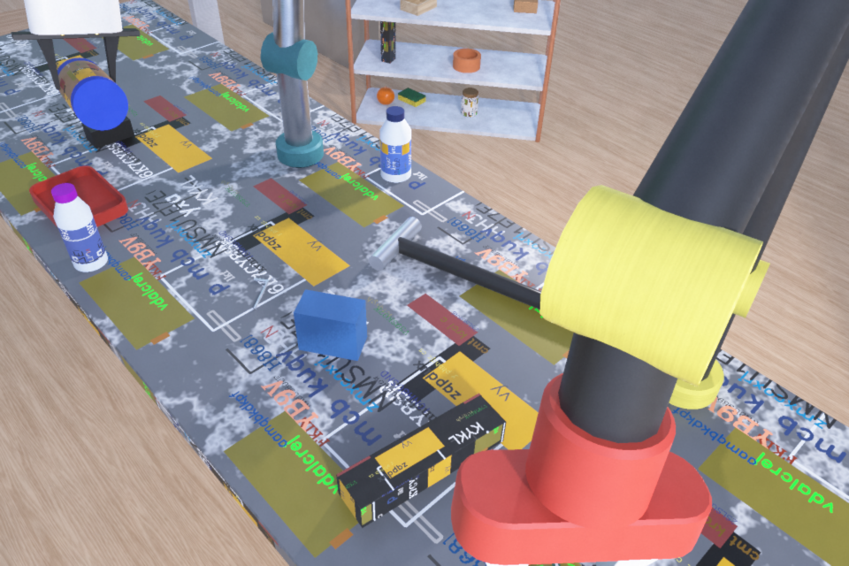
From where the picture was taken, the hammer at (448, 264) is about 1.05 m away.
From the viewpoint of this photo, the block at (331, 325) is 0.91 m away.
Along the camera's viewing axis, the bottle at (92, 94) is 0.74 m out.
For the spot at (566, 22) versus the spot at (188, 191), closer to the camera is the spot at (188, 191).
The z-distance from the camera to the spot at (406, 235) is 1.10 m.
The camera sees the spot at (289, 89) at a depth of 1.18 m.
